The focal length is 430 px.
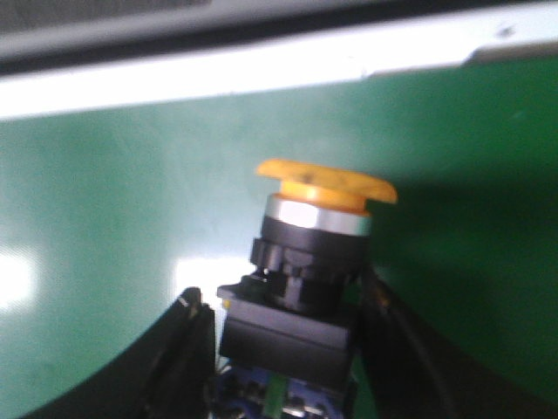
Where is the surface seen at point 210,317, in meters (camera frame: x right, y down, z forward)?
(-0.015, 0.028, 0.101)

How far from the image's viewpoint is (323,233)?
0.316 feet

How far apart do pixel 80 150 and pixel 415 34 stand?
15.1 cm

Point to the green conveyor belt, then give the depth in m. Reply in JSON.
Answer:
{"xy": [105, 201], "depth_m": 0.188}

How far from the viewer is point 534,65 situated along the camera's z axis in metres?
0.155

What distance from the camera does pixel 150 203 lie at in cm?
18.3

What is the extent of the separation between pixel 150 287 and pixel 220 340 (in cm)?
10.4

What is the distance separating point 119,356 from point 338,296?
4.9 cm

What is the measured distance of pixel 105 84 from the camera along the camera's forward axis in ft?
0.660

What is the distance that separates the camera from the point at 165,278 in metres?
0.178

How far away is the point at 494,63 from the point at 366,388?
0.137m

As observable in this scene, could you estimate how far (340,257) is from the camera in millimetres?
96

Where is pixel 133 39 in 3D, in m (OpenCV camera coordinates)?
(-0.068, -0.076, 0.207)

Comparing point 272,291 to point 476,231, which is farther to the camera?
point 476,231

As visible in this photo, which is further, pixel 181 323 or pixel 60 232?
pixel 60 232

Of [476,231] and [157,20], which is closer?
[476,231]

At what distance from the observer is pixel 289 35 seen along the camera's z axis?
18.4 cm

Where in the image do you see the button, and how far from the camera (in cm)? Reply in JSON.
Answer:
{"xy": [320, 188], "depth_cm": 10.2}

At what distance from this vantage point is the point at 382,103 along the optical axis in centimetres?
16.5
